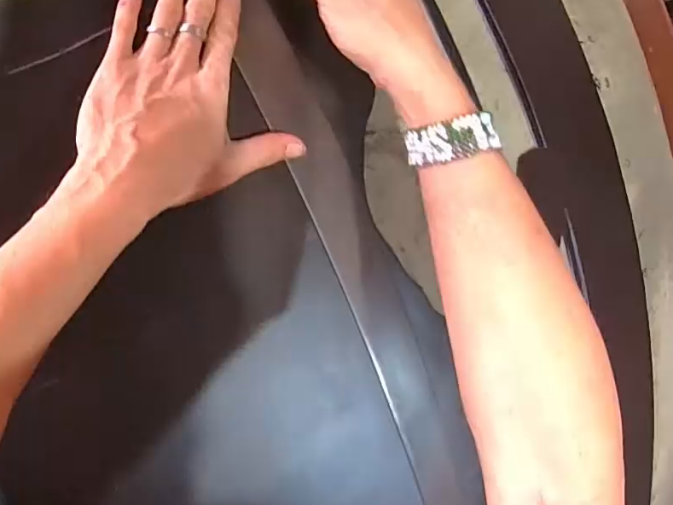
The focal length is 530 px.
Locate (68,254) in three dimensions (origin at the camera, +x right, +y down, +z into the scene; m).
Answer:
(-0.137, 0.000, 0.244)

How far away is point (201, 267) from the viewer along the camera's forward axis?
36.0 centimetres

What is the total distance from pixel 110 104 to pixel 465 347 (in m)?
0.250

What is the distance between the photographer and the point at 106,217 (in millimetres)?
265

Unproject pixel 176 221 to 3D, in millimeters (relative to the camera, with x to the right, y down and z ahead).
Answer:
(-108, -22, 344)

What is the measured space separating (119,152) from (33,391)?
18.2 centimetres

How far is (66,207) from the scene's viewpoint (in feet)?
0.842

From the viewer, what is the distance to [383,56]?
0.291 metres

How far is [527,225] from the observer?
25.7 cm

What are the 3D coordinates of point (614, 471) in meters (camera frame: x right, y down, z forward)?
(0.150, 0.104, 0.225)

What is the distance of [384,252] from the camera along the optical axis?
43.0 centimetres

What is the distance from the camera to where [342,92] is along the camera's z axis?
40.5cm

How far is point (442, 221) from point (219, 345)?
0.189m

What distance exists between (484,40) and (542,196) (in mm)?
707

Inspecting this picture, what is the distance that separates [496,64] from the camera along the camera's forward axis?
497 millimetres

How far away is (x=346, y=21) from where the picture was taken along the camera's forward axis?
0.292 metres
